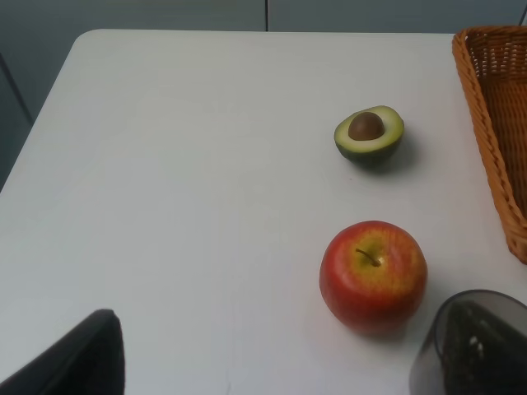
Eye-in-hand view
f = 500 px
I'm about to grab the red apple. How wide is it (millimetres)?
approx. 76 millimetres
closest to cam between the red apple and the grey translucent cup?
the grey translucent cup
What's the camera's distance to the halved avocado (millimetres)?
approx. 471 millimetres
